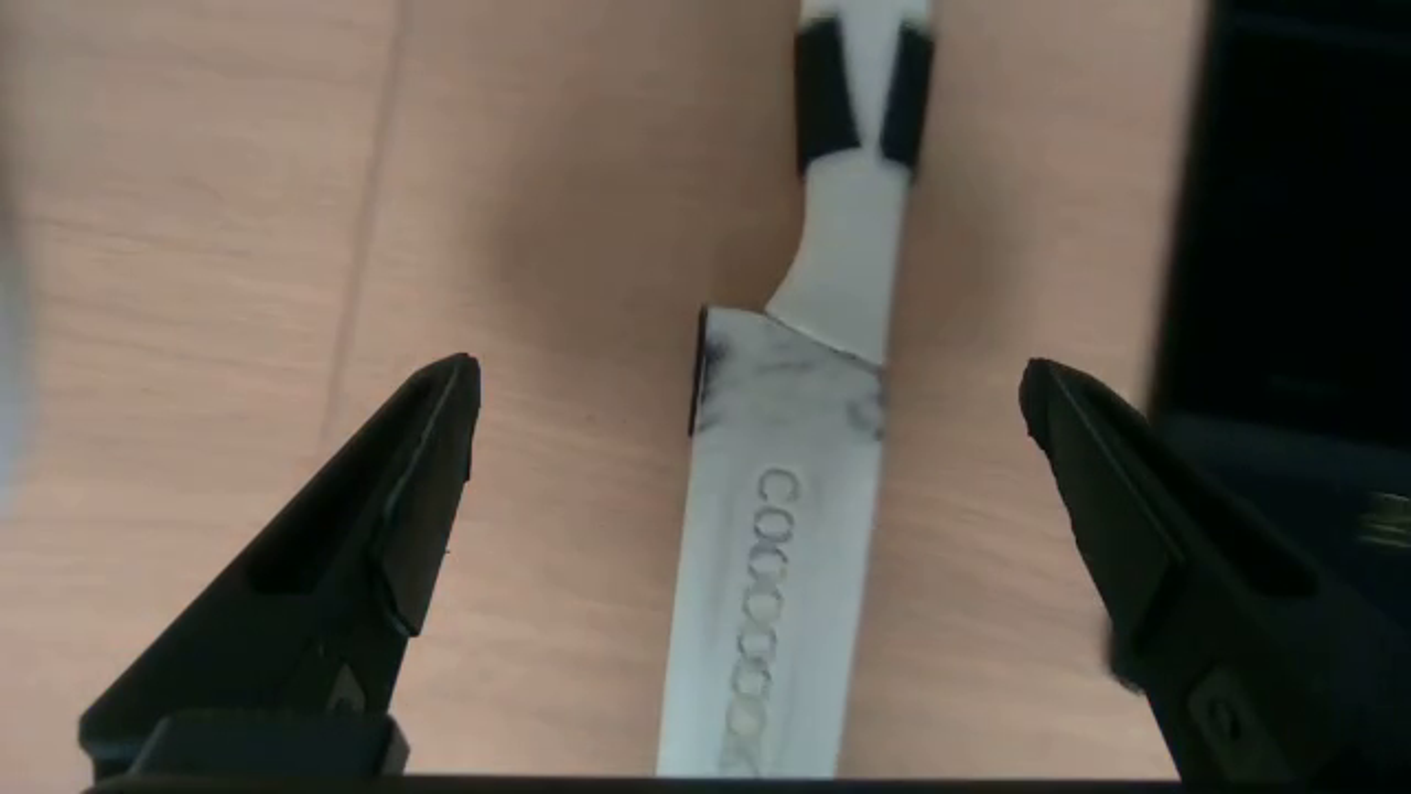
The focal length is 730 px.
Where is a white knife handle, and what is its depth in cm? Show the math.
Position in the image: (865, 36)
Opposite edges: (802, 171), (910, 184)
Size in the image = sqrt((910 - 802)^2 + (184 - 171)^2) = 109 px
Real size: about 2.8 cm
Depth = focal length * real size / size in the image = 730 * 2.8 / 109 = 18.8 cm
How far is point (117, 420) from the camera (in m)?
0.195
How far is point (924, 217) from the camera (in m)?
0.197
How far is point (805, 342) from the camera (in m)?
0.180
